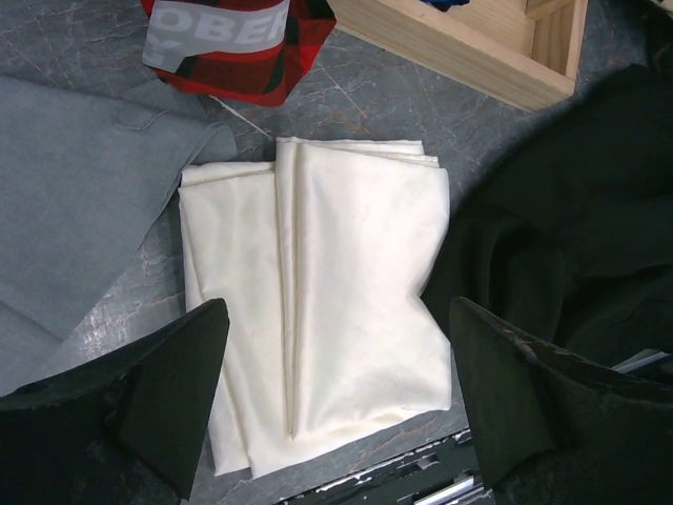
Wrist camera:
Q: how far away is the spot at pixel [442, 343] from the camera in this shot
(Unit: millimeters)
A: The spot at pixel [442, 343] sits about 376 millimeters away.
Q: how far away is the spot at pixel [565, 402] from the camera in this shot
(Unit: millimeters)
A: The spot at pixel [565, 402] sits about 71 millimeters away.
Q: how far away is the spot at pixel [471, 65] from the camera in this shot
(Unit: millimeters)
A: The spot at pixel [471, 65] sits about 368 millimeters away.
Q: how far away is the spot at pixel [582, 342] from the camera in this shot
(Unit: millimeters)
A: The spot at pixel [582, 342] sits about 400 millimeters away.
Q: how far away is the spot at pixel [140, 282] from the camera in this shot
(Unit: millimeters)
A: The spot at pixel [140, 282] sits about 288 millimeters away.
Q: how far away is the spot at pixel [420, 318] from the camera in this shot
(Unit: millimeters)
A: The spot at pixel [420, 318] sits about 364 millimeters away.
